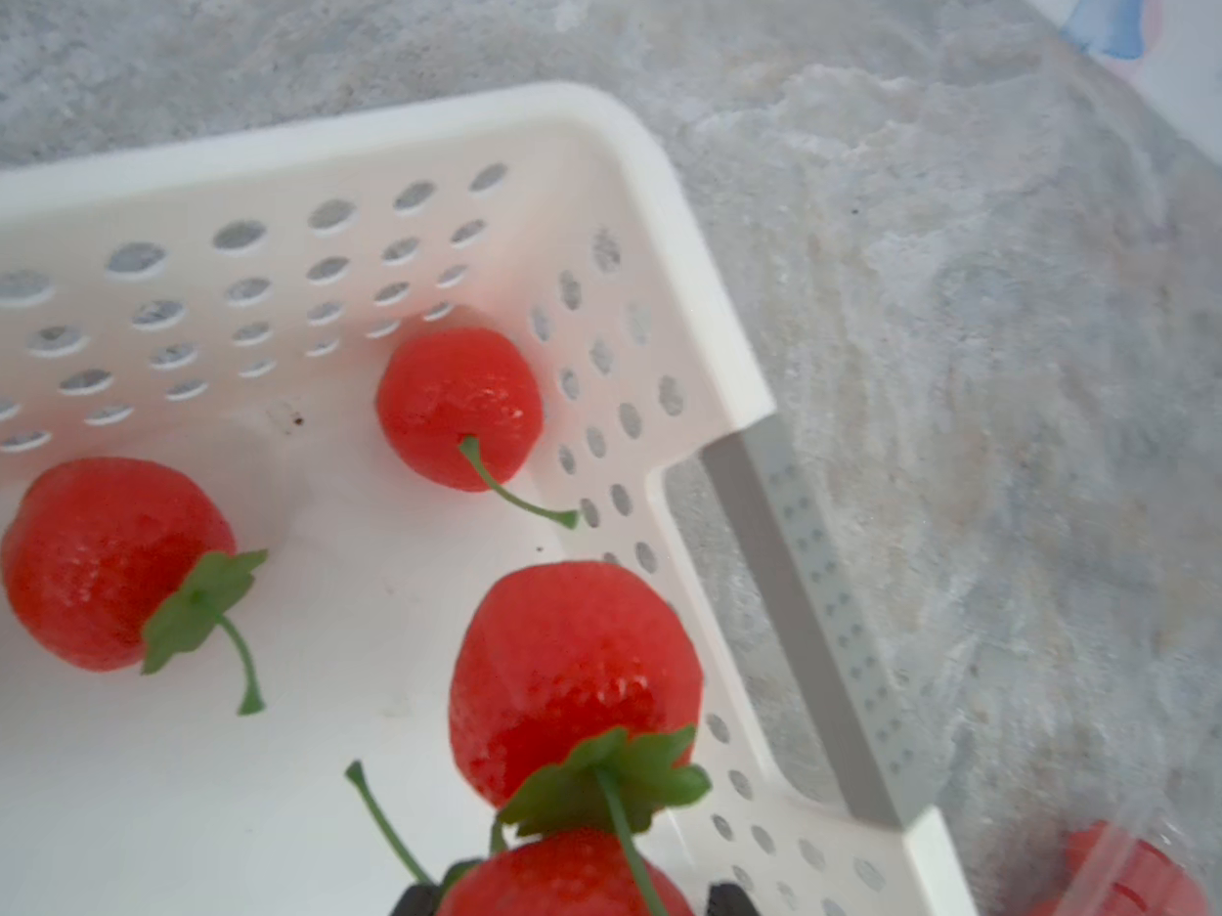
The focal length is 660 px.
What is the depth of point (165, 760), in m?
0.15
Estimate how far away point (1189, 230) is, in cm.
37.5
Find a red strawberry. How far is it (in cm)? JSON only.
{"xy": [579, 660], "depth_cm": 9.2}
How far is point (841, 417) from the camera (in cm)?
24.7
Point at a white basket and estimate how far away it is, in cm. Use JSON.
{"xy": [70, 900], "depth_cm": 13.8}
